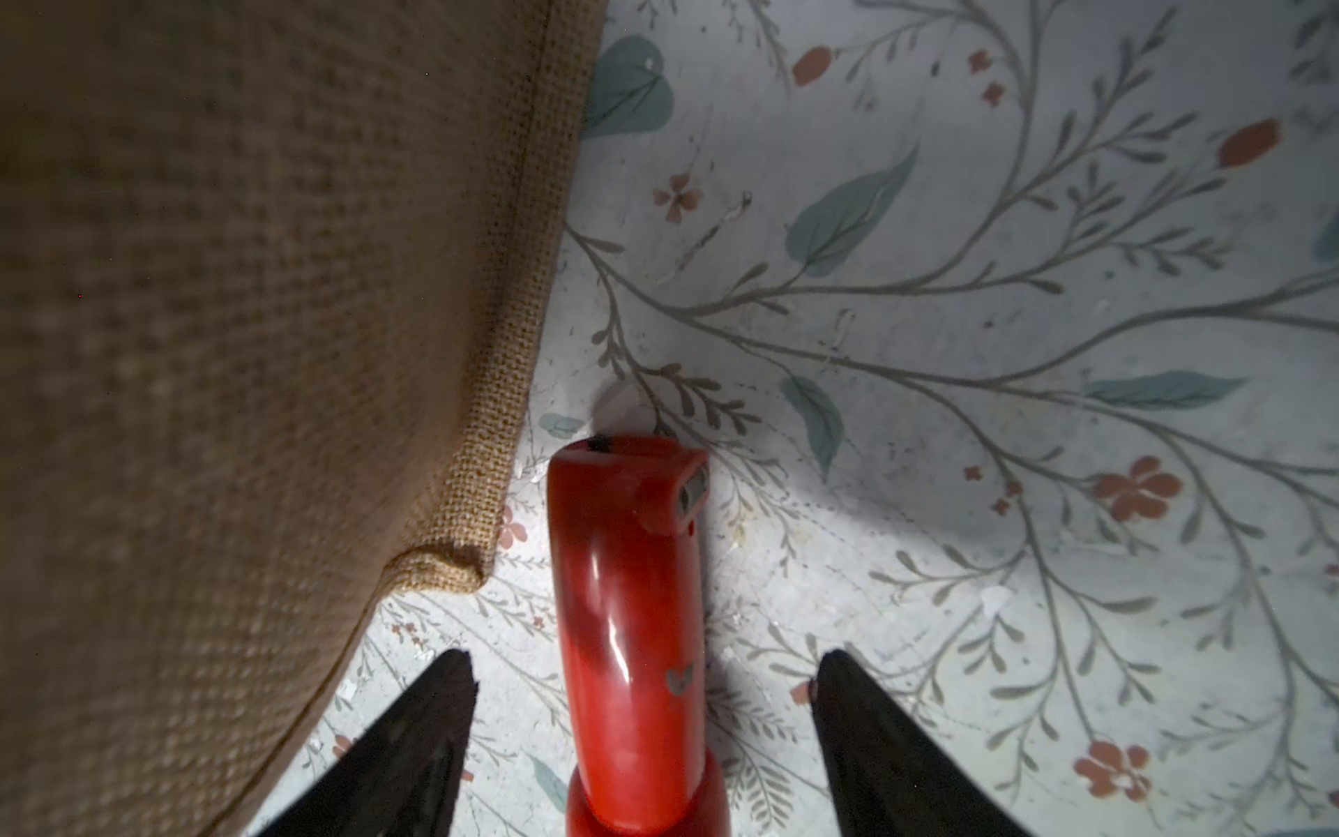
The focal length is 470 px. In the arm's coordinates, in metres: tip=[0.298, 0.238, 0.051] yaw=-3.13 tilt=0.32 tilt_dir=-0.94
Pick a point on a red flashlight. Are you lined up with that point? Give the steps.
Red flashlight: pixel (625, 614)
Spot straight below the gripper: (658, 653)
Offset right in the picture ~ -0.007 m
Offset up in the picture ~ 0.009 m
Picture right, in the arm's axes = (cos(yaw), sin(yaw)) = (cos(-3.13), sin(-3.13)) = (-1.000, -0.012)
Picture up, in the arm's axes = (-sin(yaw), cos(yaw)) = (0.012, -1.000)
Move = offset right * picture right + offset up * picture up = -0.007 * (-1.000, -0.012) + 0.009 * (0.012, -1.000) = (0.007, -0.009) m
New position = tip + move = (0.298, 0.238) + (0.007, -0.009) = (0.305, 0.229) m
Distance to move = sqrt(0.007**2 + (-0.009)**2) = 0.011 m
Lined up (within 0.02 m)? 0.011 < 0.02, so yes
